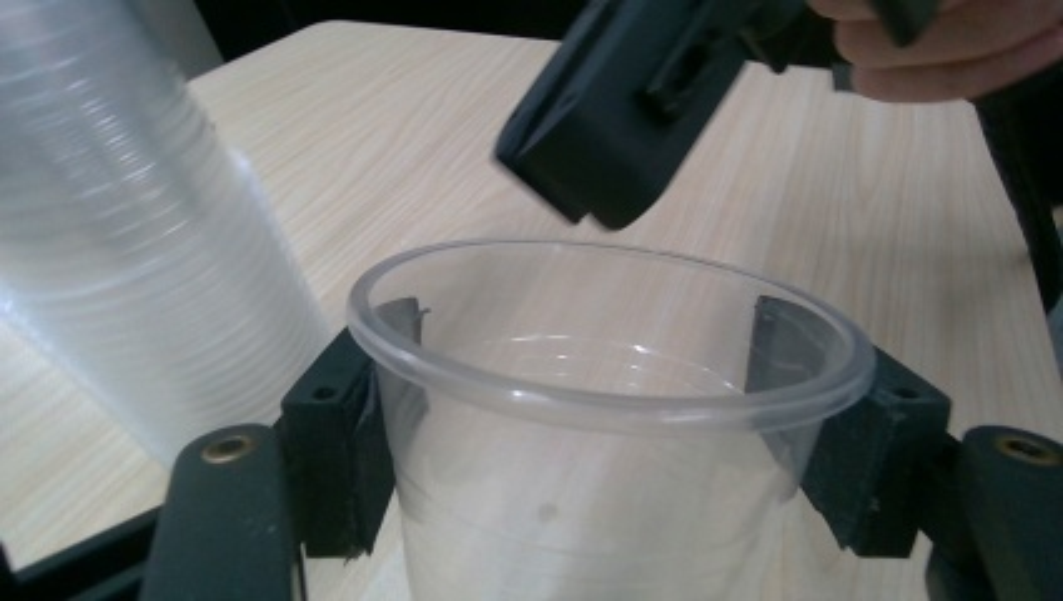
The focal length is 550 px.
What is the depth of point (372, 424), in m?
0.078
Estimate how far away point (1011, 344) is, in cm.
21.2
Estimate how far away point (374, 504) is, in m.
0.079
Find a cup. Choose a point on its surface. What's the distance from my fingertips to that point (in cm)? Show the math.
Where the fingertips would meet: pixel (578, 336), depth ≈ 11.4 cm
Cup: pixel (615, 379), depth ≈ 12.9 cm
Ahead = object depth - fingertip depth = 12.9 - 11.4 = 1.5 cm
Right of the fingertips ≈ 1.0 cm
Down from the fingertips ≈ 1.1 cm
Distance = √(ahead² + right² + down²) = √(1.5² + 1.0² + 1.1²) = 2.1 cm
